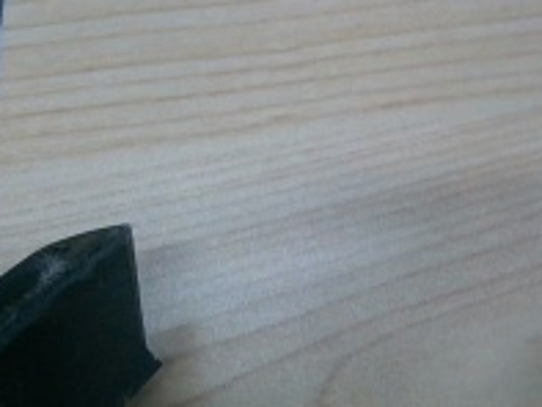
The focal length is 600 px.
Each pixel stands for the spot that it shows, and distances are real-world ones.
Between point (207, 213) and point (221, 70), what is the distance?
3.5 centimetres

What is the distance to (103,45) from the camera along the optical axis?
14.0cm

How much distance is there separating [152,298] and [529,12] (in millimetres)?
105

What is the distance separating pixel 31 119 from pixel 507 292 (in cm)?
10.1

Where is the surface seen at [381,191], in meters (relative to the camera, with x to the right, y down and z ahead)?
(0.021, -0.002, 0.113)

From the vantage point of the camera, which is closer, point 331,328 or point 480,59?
point 331,328

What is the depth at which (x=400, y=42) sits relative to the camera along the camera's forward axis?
0.438 feet

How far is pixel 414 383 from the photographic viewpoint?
0.310 ft

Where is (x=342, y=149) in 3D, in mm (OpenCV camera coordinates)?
(14, -11, 119)

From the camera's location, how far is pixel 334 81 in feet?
0.42

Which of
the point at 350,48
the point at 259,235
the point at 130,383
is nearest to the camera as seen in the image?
the point at 130,383

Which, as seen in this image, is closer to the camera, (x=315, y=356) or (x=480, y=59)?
(x=315, y=356)

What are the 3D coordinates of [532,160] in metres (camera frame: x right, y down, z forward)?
(0.052, -0.009, 0.112)

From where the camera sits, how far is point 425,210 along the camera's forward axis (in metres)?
0.11

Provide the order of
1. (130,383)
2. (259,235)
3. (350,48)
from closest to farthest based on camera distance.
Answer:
(130,383), (259,235), (350,48)

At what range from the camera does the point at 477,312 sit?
9.9 centimetres

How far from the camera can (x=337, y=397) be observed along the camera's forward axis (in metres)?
0.10

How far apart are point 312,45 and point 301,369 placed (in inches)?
2.87

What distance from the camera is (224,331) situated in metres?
0.10

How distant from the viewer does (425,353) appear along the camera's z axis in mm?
97

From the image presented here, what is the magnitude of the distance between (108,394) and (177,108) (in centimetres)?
6.5

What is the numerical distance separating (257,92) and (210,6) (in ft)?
0.09

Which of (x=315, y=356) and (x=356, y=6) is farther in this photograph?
(x=356, y=6)
